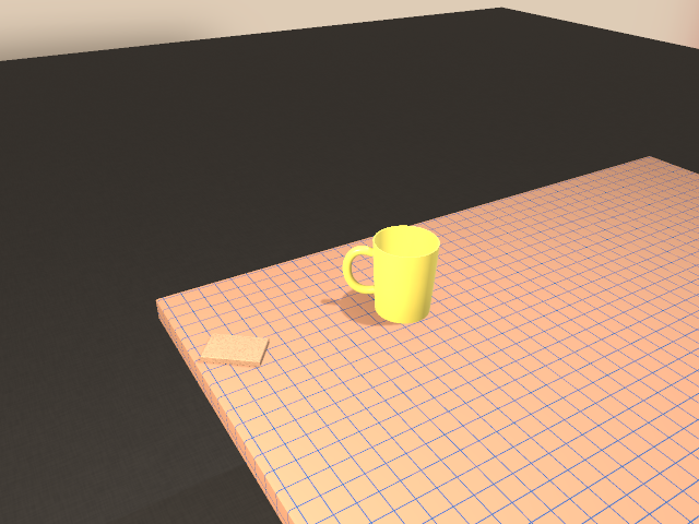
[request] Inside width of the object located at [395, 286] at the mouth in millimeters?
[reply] 69
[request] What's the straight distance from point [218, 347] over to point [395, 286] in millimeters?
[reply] 195
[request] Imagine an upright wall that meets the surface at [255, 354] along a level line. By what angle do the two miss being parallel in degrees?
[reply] 89
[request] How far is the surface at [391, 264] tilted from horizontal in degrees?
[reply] 88
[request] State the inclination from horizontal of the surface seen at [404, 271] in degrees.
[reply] 88
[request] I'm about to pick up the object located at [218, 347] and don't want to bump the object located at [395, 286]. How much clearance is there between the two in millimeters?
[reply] 111
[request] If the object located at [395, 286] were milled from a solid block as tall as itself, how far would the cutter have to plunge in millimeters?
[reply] 84
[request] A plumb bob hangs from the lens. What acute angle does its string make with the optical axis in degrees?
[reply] 59
